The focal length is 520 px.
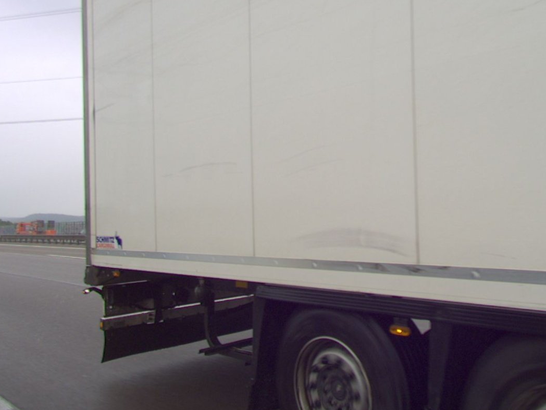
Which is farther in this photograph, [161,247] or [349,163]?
[161,247]

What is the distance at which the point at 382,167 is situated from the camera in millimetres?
2422

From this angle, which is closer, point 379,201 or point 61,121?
point 379,201

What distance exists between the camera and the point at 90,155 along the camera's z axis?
4.93 m

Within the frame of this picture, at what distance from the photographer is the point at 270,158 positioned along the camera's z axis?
3.04 m

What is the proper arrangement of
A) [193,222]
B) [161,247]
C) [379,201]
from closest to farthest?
[379,201] < [193,222] < [161,247]

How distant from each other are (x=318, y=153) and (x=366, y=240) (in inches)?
20.7

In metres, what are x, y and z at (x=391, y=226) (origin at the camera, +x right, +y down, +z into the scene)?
(0.56, 0.10, 2.40)

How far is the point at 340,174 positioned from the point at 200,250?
4.34 ft

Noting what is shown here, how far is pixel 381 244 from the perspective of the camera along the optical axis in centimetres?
245

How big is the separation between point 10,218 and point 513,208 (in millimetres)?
5820

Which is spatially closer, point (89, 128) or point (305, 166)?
point (305, 166)

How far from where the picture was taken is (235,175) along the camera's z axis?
3343 millimetres

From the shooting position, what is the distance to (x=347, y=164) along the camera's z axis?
2.58 m

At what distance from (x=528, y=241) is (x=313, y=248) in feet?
3.78

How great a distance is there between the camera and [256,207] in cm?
319

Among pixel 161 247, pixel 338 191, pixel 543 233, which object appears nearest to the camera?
pixel 543 233

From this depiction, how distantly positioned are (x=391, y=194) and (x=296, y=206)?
24.6 inches

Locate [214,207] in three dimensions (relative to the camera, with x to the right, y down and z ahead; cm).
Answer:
(-37, 2, 352)

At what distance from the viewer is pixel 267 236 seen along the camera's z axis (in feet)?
10.2

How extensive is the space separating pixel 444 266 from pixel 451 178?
373 mm

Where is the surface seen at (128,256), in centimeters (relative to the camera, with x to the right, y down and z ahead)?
(-109, 39, 422)

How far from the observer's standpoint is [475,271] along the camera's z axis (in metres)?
1.98
